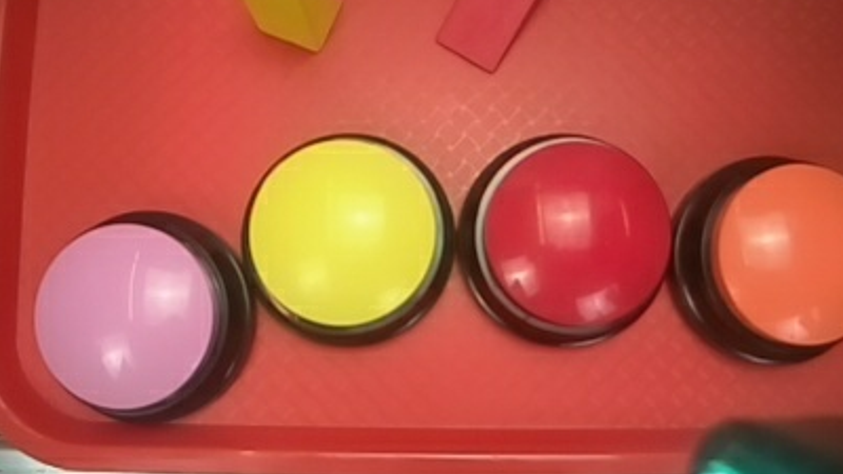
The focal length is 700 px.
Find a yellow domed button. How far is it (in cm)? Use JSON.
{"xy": [346, 234], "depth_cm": 26.1}
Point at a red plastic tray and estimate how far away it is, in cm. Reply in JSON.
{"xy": [30, 85], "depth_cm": 29.7}
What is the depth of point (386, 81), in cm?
29.9
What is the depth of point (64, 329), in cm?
25.1
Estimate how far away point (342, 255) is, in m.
0.260
